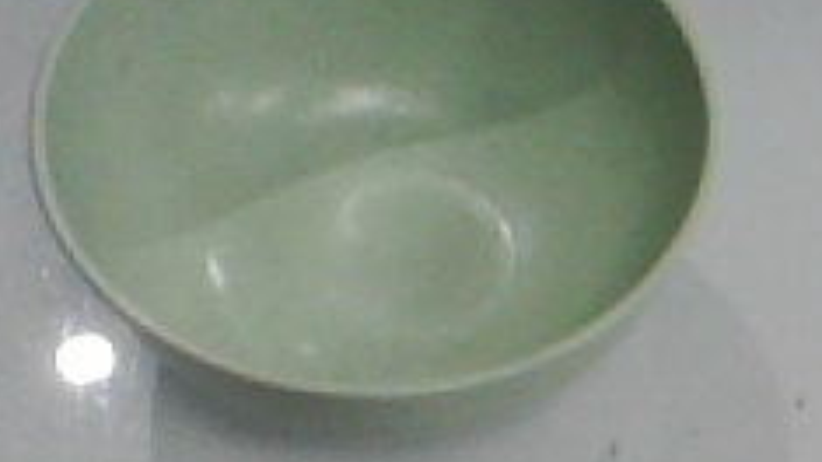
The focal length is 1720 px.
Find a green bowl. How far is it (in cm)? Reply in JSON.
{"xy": [372, 131], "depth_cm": 41.6}
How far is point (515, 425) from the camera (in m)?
0.38
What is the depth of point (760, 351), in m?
0.39
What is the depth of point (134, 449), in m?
0.37
